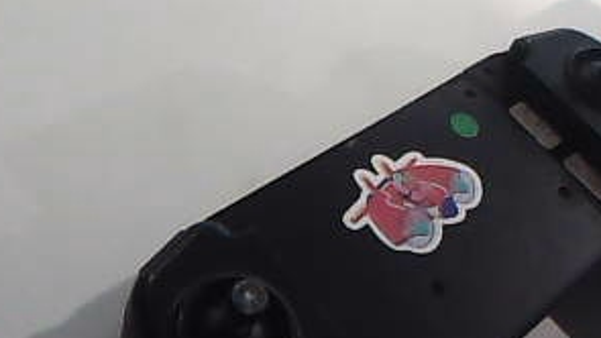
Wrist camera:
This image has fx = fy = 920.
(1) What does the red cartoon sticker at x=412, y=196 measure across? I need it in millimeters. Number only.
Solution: 35
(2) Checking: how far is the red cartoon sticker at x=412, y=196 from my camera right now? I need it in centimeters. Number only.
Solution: 29.6
